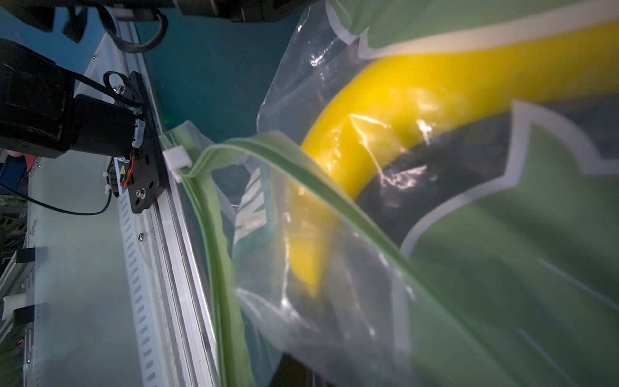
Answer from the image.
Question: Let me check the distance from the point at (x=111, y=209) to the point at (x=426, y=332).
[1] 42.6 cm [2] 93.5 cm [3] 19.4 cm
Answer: [1]

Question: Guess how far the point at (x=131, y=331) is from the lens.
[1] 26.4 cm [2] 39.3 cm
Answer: [1]

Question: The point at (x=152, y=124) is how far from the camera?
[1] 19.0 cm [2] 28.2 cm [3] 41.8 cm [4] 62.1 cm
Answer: [2]

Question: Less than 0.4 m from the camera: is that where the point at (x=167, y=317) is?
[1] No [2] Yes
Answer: [2]

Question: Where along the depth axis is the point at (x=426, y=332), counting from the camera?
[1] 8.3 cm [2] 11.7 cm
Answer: [1]

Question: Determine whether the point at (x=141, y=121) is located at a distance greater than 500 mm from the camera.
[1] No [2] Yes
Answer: [1]

